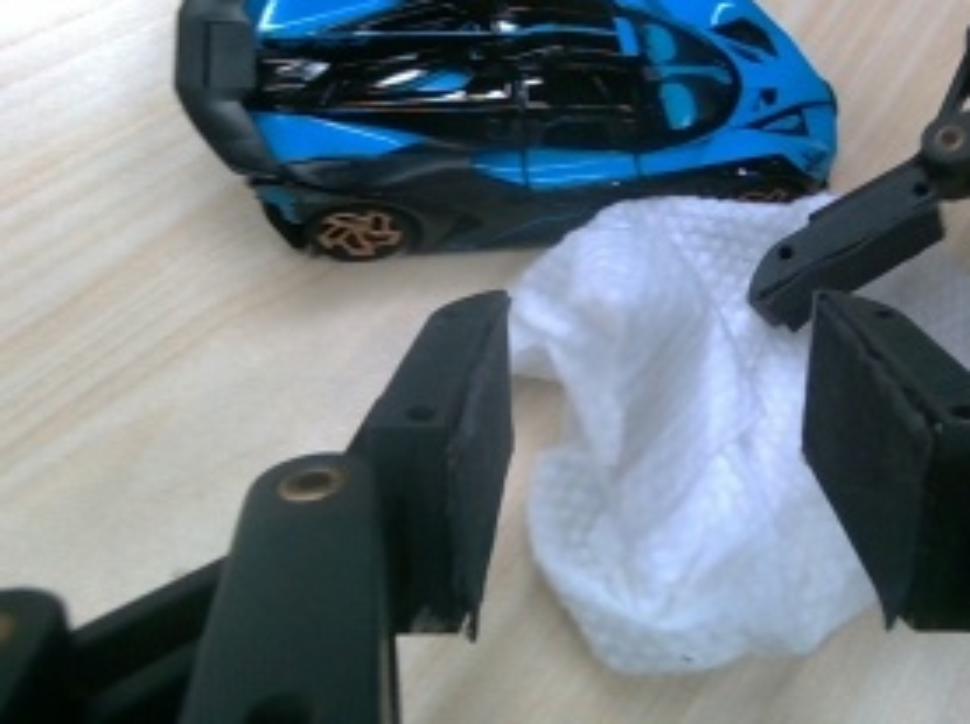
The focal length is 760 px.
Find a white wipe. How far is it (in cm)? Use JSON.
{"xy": [688, 463], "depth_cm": 13.4}
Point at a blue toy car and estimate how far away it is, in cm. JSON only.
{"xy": [513, 103], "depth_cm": 15.8}
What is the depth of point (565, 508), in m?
0.133
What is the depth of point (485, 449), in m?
0.082
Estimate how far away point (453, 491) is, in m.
0.071
